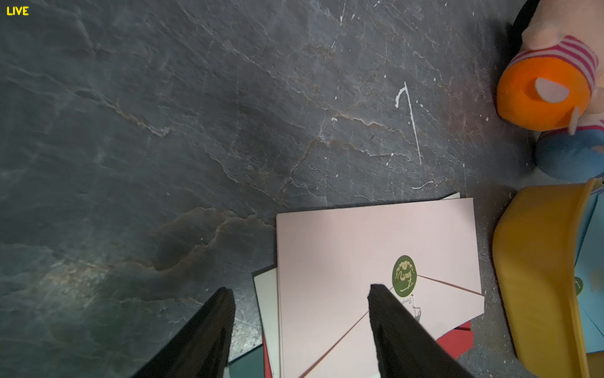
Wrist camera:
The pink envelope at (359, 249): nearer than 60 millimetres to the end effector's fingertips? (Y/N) N
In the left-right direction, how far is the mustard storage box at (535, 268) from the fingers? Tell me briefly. Should be 239 millimetres right.
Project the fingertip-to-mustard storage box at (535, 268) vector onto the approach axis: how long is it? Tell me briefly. 91 millimetres forward.
